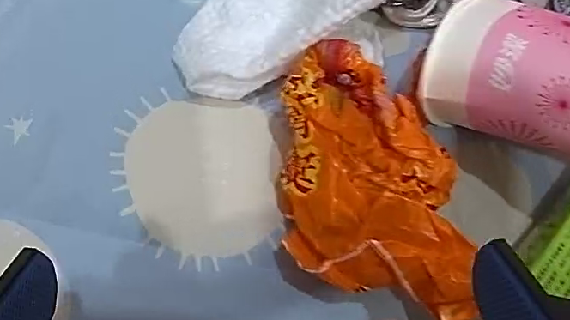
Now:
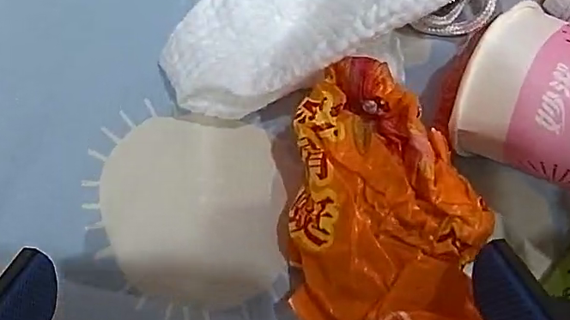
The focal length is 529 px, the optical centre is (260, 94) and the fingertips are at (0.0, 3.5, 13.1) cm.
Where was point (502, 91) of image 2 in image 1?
[460, 61]
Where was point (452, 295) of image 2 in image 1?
[418, 227]
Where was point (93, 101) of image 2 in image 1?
[115, 89]
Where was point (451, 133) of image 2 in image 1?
[420, 101]
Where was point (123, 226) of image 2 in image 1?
[143, 191]
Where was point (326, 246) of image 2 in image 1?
[311, 193]
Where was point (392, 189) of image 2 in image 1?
[361, 140]
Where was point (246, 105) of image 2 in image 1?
[244, 86]
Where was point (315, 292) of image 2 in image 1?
[304, 234]
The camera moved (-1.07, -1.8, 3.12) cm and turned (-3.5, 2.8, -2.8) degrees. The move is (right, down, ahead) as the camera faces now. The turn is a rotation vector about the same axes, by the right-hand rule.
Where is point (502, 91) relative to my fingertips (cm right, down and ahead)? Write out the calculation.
Same point in image 1: (460, 61)
Lens distortion: too large to triangulate
Depth by eye ≈ 14.6 cm
Right of the camera ≈ 7.2 cm
Down from the camera ≈ -0.1 cm
Offset = (right, down, depth) - fingertips = (7.2, -0.1, 14.6) - (0.0, 3.5, 13.1) = (7.2, -3.6, 1.5) cm
Between the fingers? no
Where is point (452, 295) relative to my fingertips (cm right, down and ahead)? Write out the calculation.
Same point in image 1: (418, 227)
Lens distortion: too large to triangulate
Depth by eye ≈ 11.6 cm
Right of the camera ≈ 4.7 cm
Down from the camera ≈ 4.9 cm
Offset = (right, down, depth) - fingertips = (4.7, 4.9, 11.6) - (0.0, 3.5, 13.1) = (4.7, 1.4, -1.5) cm
Between the fingers? maybe
